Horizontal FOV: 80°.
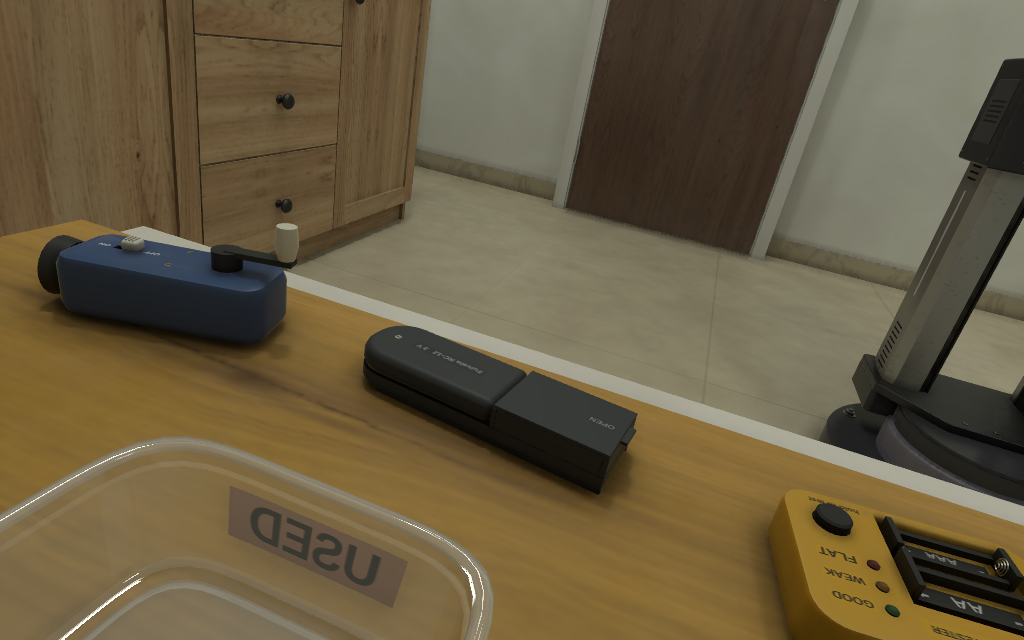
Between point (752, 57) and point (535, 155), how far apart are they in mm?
946

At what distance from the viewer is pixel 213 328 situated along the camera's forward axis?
0.36 metres

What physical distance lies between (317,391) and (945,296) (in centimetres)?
117.8

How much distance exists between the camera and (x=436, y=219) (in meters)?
2.18

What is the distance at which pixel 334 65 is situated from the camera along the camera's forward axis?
4.861 feet

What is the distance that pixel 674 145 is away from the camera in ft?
7.91

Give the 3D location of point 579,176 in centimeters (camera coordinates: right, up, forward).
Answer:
(28.7, 61.0, 257.7)

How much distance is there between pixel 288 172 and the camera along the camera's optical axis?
1.44 m

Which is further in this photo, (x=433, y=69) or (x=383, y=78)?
(x=433, y=69)

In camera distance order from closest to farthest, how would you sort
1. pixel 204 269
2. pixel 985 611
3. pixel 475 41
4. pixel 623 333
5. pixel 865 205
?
pixel 985 611, pixel 204 269, pixel 623 333, pixel 865 205, pixel 475 41

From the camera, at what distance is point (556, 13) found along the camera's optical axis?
97.60 inches

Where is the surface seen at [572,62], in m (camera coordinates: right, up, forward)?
(0.252, 1.072, 2.525)

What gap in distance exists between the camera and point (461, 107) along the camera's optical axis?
2.75 meters

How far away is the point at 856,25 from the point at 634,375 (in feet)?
5.62

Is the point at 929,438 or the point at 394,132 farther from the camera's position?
the point at 394,132

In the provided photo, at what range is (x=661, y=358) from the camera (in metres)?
1.47

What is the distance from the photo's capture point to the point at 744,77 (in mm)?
2248

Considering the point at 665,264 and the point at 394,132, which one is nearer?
the point at 394,132

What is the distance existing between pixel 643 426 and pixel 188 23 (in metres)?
1.12

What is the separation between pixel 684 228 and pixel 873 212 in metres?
0.71

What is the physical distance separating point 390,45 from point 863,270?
77.94 inches

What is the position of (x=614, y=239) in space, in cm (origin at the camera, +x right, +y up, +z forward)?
(39.7, 31.2, 235.0)

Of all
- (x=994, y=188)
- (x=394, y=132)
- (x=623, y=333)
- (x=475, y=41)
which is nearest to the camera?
(x=994, y=188)
